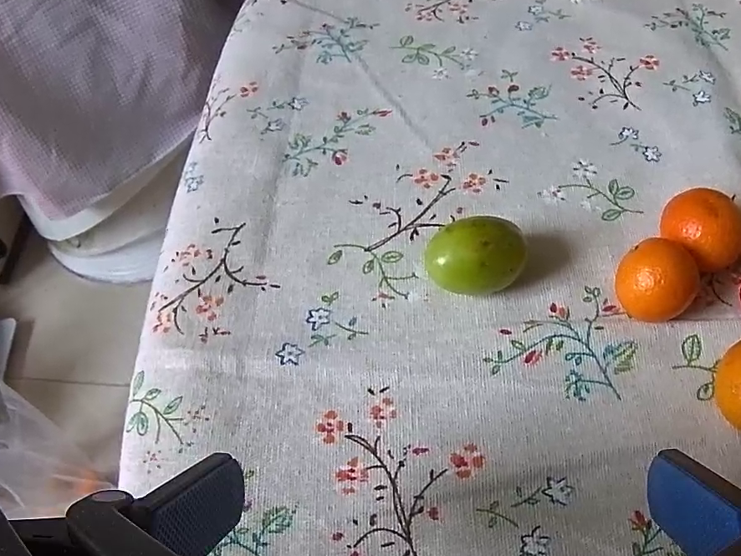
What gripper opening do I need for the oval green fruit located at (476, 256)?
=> around 0.034 metres
